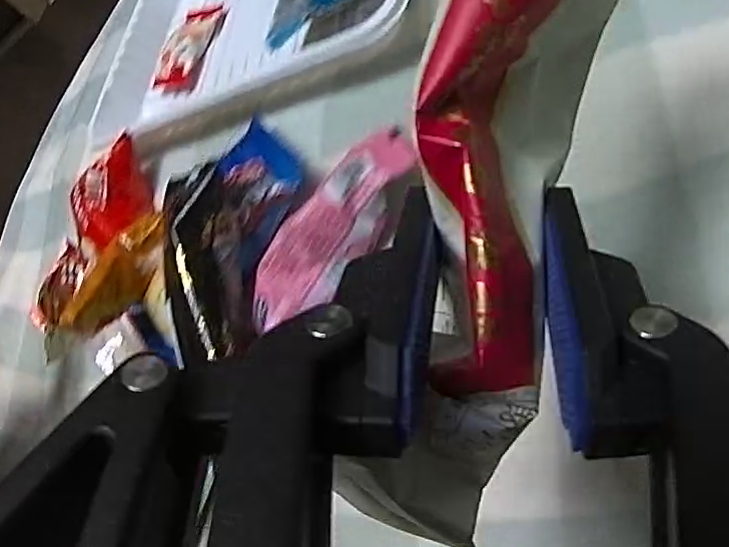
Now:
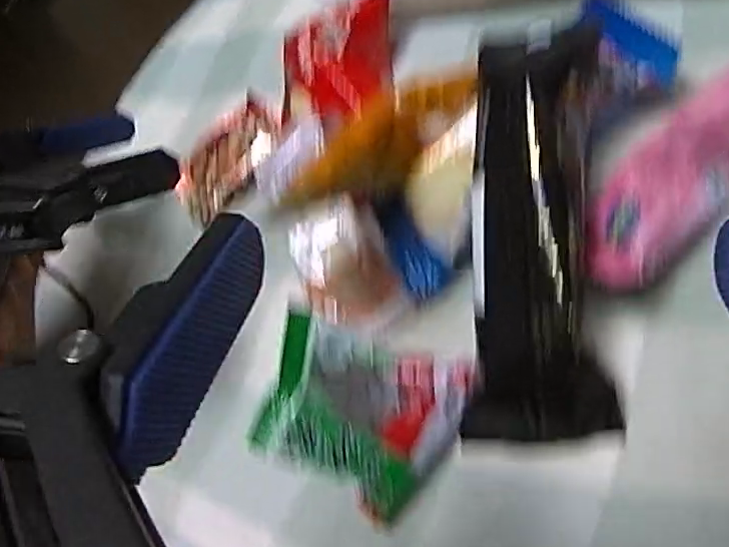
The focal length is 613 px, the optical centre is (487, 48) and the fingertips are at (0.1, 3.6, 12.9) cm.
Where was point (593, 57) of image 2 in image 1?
[225, 189]
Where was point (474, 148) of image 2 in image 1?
[165, 279]
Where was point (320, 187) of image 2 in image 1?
[91, 324]
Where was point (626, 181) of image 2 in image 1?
[258, 285]
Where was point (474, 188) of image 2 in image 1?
[168, 310]
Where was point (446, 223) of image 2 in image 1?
[170, 335]
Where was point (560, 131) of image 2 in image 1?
[204, 258]
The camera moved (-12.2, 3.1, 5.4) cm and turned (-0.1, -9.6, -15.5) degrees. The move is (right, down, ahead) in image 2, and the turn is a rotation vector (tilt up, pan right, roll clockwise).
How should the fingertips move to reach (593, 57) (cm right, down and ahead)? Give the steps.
In image 1: (225, 189)
Lens distortion: too large to triangulate
Estimated depth ≈ 20.7 cm
Right of the camera = (x - centre x) * depth / focal length = (593 - 487) * 20.7 / 613 = 3.6 cm
Down from the camera = (y - centre y) * depth / focal length = (57 - 48) * 20.7 / 613 = 0.3 cm
Offset = (right, down, depth) - fingertips = (3.6, 0.3, 20.7) - (0.1, 3.6, 12.9) = (3.5, -3.3, 7.8) cm
Between the fingers? no
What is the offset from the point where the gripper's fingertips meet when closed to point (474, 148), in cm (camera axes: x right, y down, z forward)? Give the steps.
In image 1: (165, 279)
Lens distortion: too large to triangulate
Estimated depth ≈ 22.1 cm
Right of the camera = (x - centre x) * depth / focal length = (474 - 487) * 22.1 / 613 = -0.5 cm
Down from the camera = (y - centre y) * depth / focal length = (148 - 48) * 22.1 / 613 = 3.6 cm
Offset = (right, down, depth) - fingertips = (-0.5, 3.6, 22.1) - (0.1, 3.6, 12.9) = (-0.6, 0.0, 9.2) cm
Between the fingers? no
